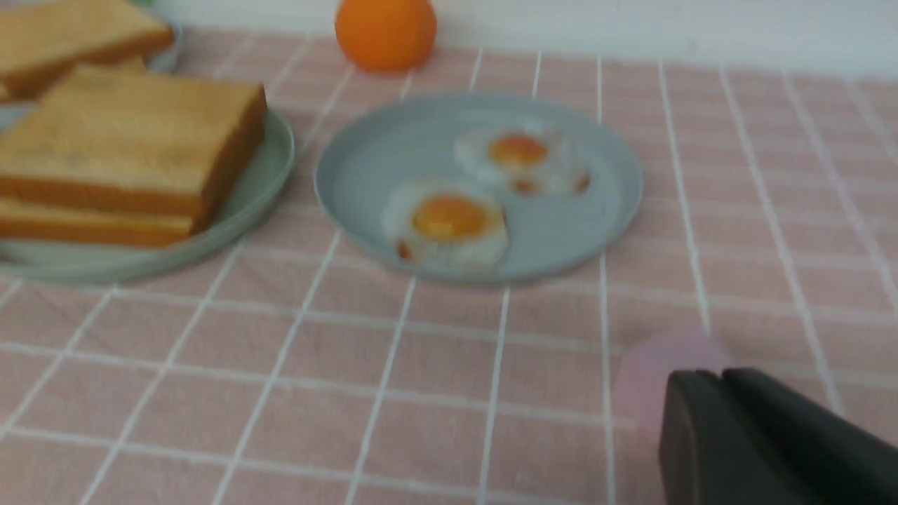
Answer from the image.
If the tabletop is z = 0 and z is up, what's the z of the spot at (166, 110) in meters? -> 0.044
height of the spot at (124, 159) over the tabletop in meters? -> 0.043
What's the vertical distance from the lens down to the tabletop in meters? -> 0.223
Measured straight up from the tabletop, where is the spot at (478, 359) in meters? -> 0.000
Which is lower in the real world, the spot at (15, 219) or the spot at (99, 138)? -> spot at (15, 219)
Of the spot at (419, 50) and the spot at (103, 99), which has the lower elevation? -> spot at (419, 50)
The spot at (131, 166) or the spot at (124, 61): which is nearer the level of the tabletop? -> spot at (124, 61)
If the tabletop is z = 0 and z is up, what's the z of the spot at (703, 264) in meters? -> 0.000
